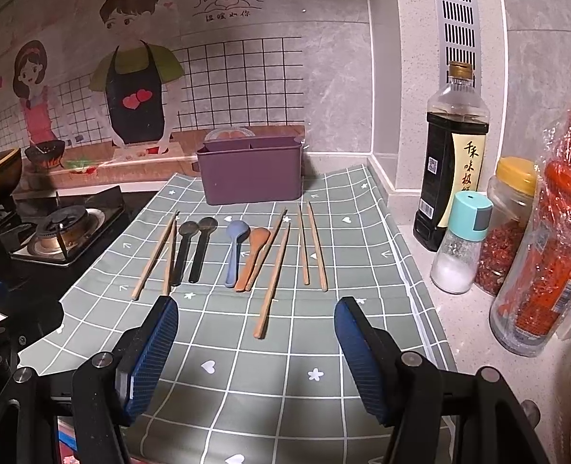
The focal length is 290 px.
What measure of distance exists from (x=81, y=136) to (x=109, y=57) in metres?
0.24

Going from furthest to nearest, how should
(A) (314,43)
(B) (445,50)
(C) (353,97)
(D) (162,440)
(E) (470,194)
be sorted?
1. (C) (353,97)
2. (A) (314,43)
3. (B) (445,50)
4. (E) (470,194)
5. (D) (162,440)

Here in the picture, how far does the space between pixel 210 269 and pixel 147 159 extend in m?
0.43

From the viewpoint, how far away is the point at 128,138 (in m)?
0.63

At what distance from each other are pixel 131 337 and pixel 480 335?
0.33 meters

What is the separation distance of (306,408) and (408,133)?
0.39 metres

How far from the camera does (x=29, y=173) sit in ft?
2.28

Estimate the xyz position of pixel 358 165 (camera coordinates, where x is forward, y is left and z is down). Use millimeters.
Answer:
(614, -161, -142)

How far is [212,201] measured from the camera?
54.2cm

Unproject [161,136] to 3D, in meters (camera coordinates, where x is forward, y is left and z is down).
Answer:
(0.627, 0.291, -0.227)

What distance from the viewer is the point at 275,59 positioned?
0.53 metres

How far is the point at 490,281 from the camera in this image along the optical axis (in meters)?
0.30

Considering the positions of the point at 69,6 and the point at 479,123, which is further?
the point at 69,6

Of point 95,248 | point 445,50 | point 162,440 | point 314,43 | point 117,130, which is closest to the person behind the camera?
point 162,440

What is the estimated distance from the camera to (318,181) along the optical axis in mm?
614

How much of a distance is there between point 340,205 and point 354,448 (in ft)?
1.35

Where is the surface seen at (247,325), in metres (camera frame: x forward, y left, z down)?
(0.295, 0.039, 0.098)

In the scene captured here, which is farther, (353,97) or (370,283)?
(353,97)

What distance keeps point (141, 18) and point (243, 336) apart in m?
0.68

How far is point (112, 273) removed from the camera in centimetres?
36.6

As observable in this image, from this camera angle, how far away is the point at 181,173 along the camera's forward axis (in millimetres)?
659

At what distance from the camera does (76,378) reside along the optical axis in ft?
0.19

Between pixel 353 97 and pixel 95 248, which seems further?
pixel 353 97
